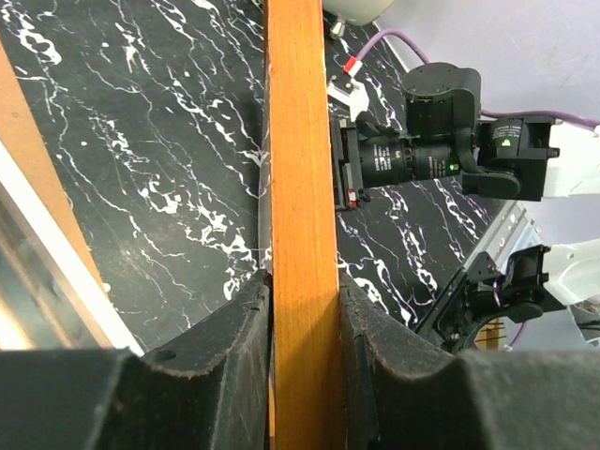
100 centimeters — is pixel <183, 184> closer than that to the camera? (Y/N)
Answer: Y
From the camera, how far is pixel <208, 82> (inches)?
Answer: 20
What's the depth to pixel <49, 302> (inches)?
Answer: 14
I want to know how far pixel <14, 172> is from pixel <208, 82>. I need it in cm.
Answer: 24
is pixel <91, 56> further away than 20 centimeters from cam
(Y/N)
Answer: Y
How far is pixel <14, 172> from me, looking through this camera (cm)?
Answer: 36
